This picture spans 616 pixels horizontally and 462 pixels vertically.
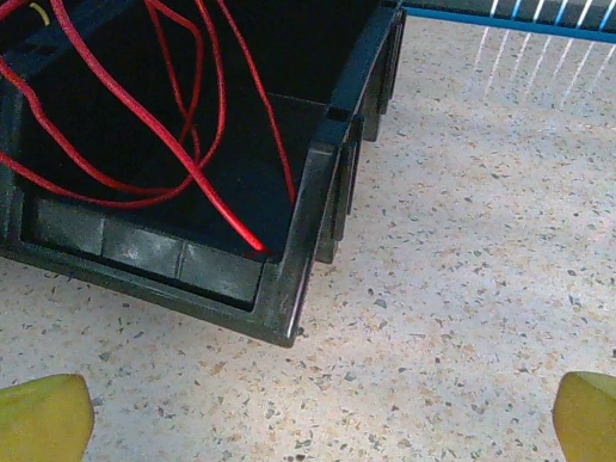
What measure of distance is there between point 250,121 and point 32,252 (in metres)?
0.140

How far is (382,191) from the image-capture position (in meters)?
0.241

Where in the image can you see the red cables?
(111, 77)

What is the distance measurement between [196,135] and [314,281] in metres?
0.107

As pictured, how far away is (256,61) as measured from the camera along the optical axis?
27.4 cm

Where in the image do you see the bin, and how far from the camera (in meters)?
(313, 208), 0.144 meters

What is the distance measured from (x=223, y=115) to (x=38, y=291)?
0.364ft

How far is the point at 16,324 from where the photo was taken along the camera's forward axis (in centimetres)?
18.7

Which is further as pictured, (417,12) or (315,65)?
(417,12)

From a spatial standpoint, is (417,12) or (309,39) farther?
(417,12)

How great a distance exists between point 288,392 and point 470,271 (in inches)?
3.85

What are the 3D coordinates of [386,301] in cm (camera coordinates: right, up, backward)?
(3.3, -3.0, -19.8)

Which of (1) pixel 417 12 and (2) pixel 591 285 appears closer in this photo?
(2) pixel 591 285

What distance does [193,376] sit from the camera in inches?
6.87

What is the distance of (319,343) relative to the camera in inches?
7.28

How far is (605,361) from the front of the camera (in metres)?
0.182

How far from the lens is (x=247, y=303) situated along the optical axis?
15.6 centimetres

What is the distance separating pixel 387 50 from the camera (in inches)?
8.26

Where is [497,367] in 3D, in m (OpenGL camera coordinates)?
(0.073, -0.053, -0.180)
